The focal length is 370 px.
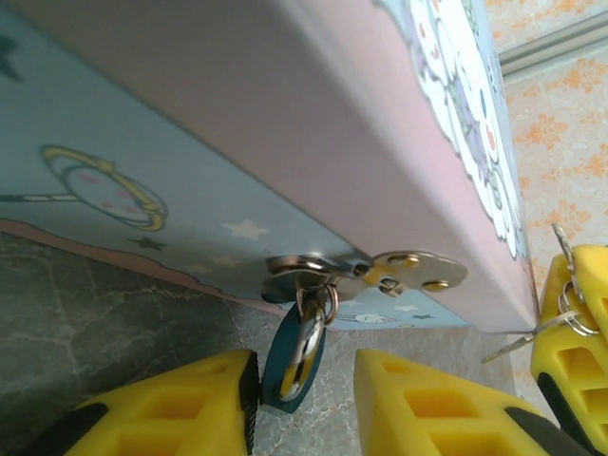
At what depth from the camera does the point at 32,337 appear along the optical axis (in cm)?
7.1

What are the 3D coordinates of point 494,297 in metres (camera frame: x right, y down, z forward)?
(0.042, 0.015, 0.080)

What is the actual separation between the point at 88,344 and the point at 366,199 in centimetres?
6.8

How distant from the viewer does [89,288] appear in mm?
81

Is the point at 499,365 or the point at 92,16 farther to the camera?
the point at 499,365

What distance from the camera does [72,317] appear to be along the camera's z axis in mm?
77

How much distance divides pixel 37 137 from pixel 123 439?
0.141 feet

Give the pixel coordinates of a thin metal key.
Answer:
(520,342)

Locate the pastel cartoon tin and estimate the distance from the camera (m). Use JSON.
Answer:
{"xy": [313, 124], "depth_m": 0.037}

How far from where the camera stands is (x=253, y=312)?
0.12 m

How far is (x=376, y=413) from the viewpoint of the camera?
0.07 meters

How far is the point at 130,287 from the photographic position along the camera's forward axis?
8.8 centimetres

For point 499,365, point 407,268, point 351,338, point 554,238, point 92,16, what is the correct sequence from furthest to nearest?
point 554,238
point 499,365
point 351,338
point 407,268
point 92,16

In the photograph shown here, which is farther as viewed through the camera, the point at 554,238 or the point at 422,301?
the point at 554,238

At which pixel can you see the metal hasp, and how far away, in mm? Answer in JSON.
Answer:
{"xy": [408, 267], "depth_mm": 64}

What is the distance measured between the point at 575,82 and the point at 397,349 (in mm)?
588

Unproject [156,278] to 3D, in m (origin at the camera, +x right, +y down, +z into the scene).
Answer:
(-0.036, 0.013, 0.094)

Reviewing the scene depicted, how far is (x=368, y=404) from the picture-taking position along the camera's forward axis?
74 mm

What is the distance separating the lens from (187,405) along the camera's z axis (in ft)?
0.21

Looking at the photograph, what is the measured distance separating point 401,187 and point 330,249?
2.3 cm

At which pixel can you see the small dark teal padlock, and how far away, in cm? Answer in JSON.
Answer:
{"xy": [293, 359], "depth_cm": 7.6}
